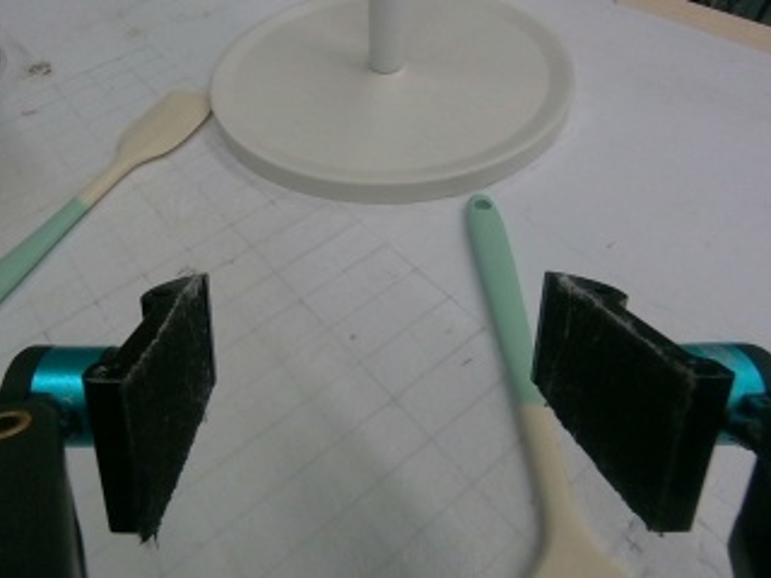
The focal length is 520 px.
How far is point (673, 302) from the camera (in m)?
0.201
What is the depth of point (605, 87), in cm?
29.1
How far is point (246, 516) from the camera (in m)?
0.168
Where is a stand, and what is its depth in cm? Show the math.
Location: (389, 97)
Opposite edges: (213, 102), (569, 102)
Size in the image = 569 - 213 = 356 px
Physical size ≈ 19.1 cm
Depth = focal length × physical size / size in the image = 520 × 19.1 / 356 = 27.9 cm
